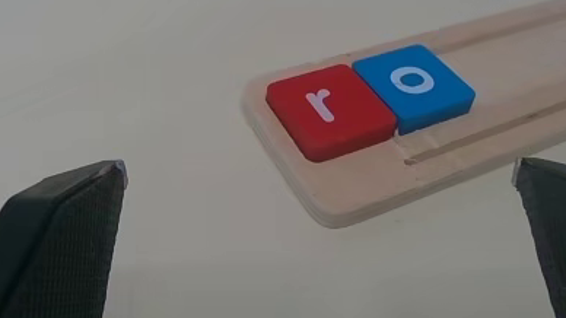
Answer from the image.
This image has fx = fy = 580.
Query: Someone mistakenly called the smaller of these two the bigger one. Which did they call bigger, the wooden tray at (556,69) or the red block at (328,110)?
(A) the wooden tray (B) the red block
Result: (B)
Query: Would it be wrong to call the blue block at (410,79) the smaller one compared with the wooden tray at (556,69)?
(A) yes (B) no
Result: (B)
